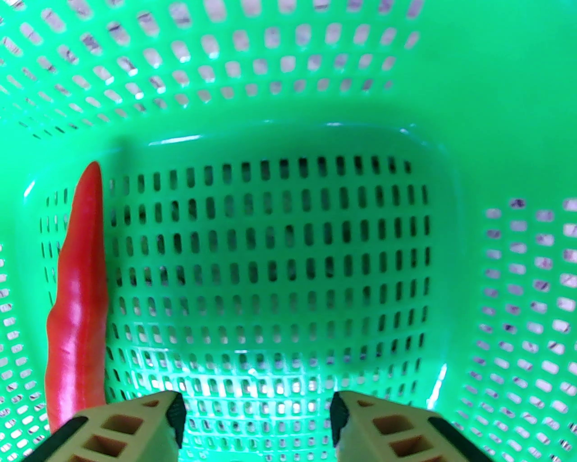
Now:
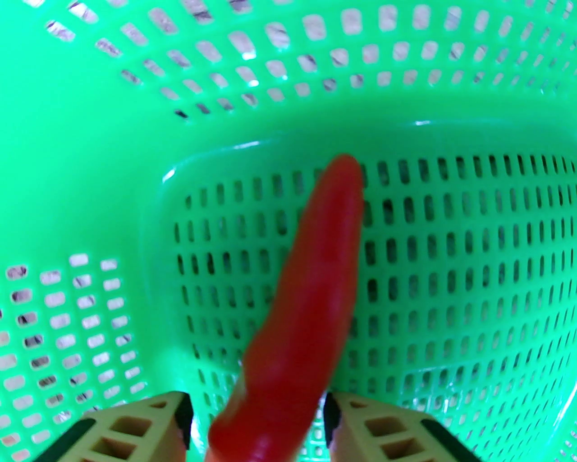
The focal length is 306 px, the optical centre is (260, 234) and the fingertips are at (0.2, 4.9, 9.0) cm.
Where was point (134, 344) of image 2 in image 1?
[14, 312]
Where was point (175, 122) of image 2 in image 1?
[32, 142]
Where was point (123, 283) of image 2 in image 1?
[5, 263]
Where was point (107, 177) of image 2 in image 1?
out of view
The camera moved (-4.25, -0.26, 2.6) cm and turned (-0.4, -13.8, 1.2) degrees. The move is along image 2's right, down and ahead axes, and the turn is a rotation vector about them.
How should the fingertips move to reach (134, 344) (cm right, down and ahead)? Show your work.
Same point in image 1: (14, 312)
Lens distortion: too large to triangulate
Estimated depth ≈ 10.5 cm
Right of the camera ≈ -4.9 cm
Down from the camera ≈ 4.3 cm
From the fingertips = (right, down, depth) − fingertips = (-4.9, 4.3, 10.5) − (0.2, 4.9, 9.0) = (-5.1, -0.6, 1.5) cm
Would closing now pinch that exact spot? no
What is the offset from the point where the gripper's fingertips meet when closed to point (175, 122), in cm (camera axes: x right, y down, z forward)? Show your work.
Same point in image 1: (32, 142)
Lens distortion: too large to triangulate
Estimated depth ≈ 8.4 cm
Right of the camera ≈ -2.6 cm
Down from the camera ≈ -3.4 cm
From the fingertips = (right, down, depth) − fingertips = (-2.6, -3.4, 8.4) − (0.2, 4.9, 9.0) = (-2.8, -8.3, -0.6) cm
Would closing now pinch that exact spot? no
